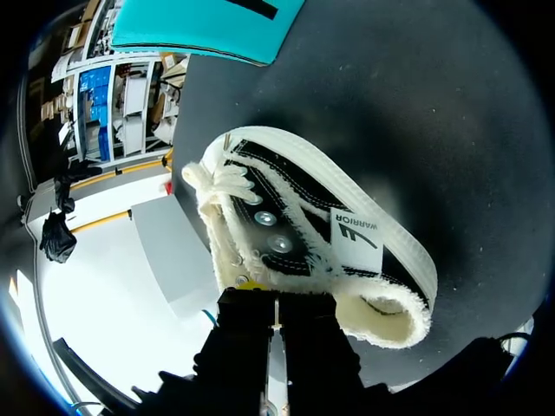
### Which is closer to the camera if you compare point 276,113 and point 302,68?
Point 302,68

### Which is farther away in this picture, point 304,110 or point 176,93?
Point 176,93

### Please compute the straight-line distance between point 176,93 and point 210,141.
1.546 m

